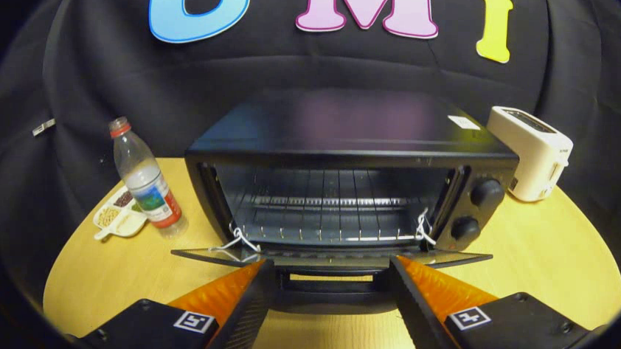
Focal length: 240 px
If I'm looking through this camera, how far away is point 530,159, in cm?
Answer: 31.9
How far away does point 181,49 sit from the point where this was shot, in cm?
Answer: 46.0
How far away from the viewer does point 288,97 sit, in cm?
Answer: 32.5
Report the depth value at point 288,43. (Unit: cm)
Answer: 47.6
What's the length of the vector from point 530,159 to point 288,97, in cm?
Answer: 46.2
